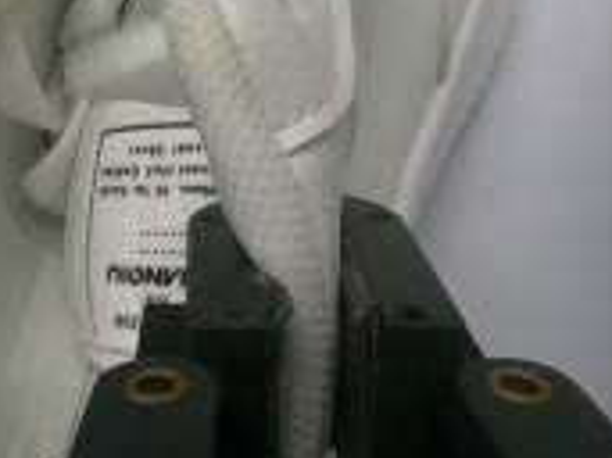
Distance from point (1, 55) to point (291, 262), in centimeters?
Roughly 6.1 centimeters
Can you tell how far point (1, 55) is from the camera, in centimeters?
Roughly 11.5 centimeters
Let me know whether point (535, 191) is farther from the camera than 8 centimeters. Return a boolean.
True
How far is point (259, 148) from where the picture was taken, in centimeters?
Roughly 8.9 centimeters
